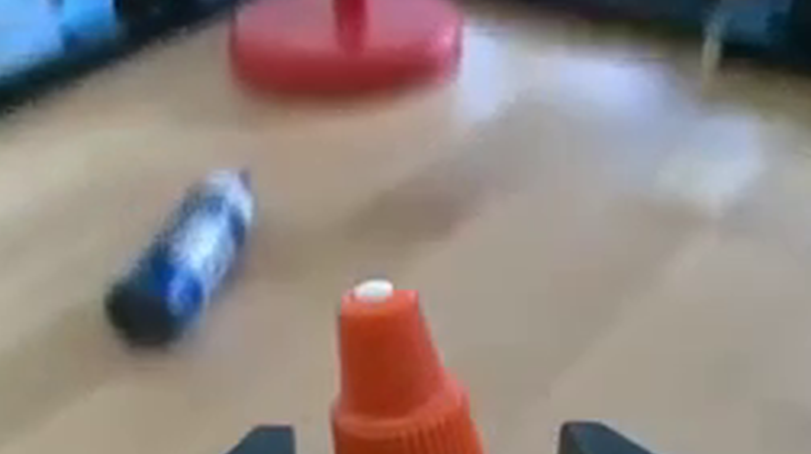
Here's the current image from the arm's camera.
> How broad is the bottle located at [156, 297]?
3.3 centimetres
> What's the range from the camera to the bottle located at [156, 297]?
41.3 centimetres
